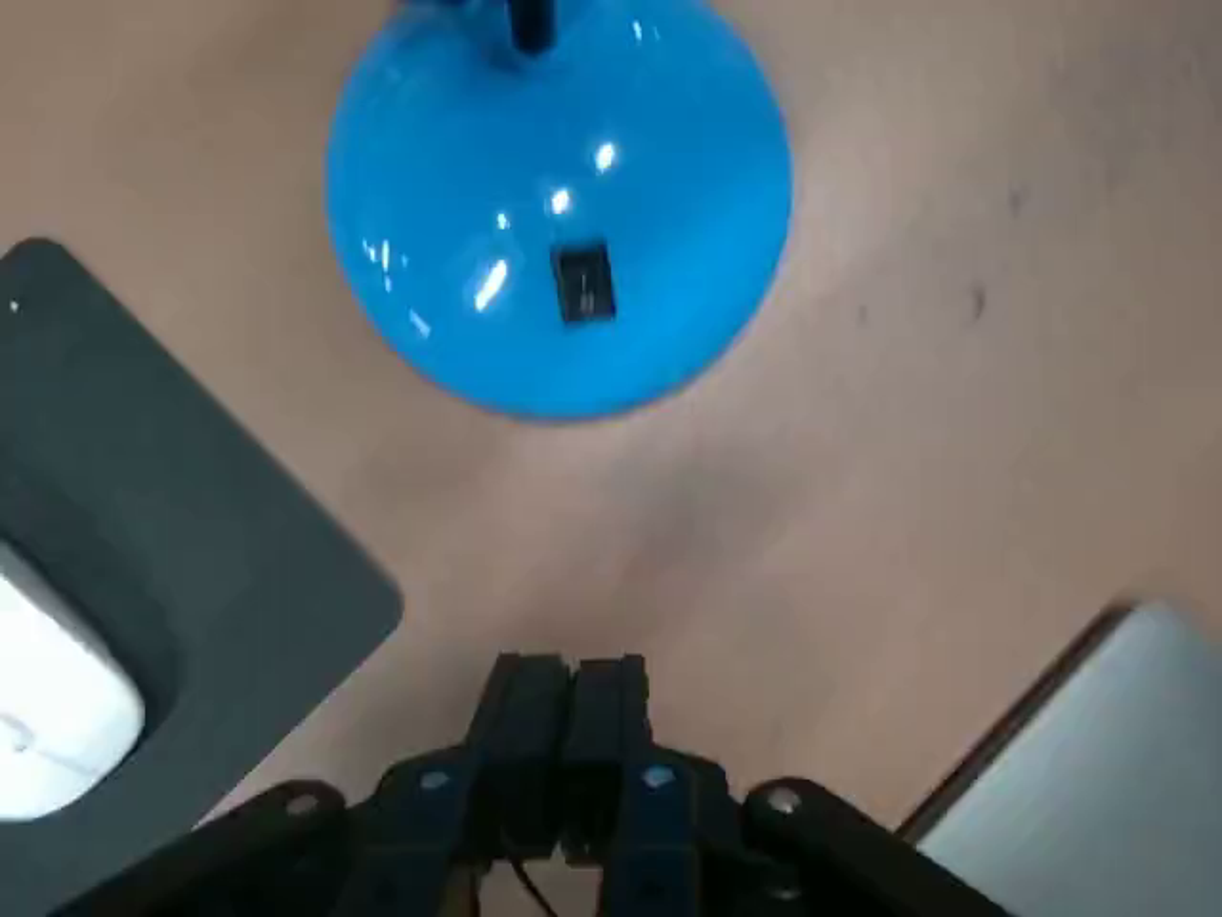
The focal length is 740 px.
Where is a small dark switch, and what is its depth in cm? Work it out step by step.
Location: (585, 283)
Endpoints: (578, 244), (589, 321)
Size in pixels = sqrt((589 - 578)^2 + (321 - 244)^2) = 78 px
Actual size: about 2.2 cm
Depth = focal length * actual size / size in pixels = 740 * 2.2 / 78 = 20.9 cm
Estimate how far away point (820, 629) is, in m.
0.229
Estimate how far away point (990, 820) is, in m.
0.228
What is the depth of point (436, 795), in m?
0.092
